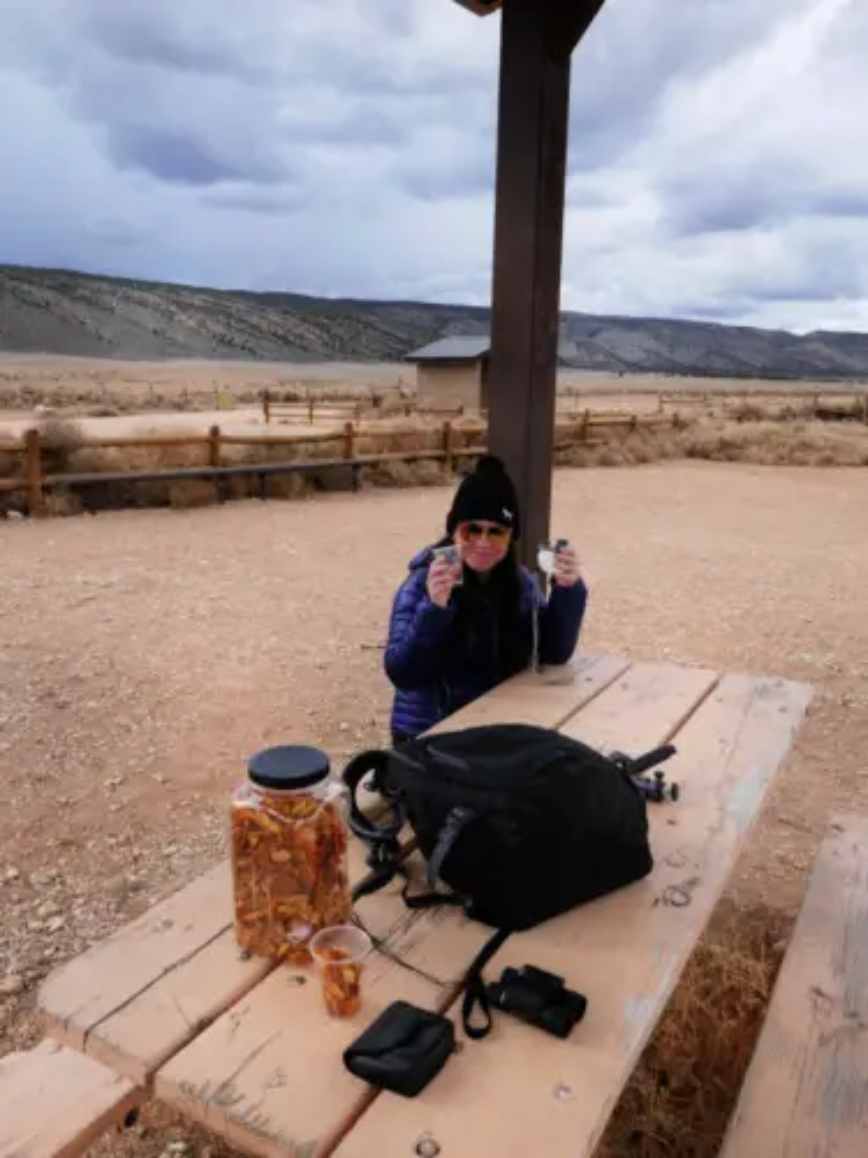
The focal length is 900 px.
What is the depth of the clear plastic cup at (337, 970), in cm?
108.9
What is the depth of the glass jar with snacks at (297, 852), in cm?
117.8
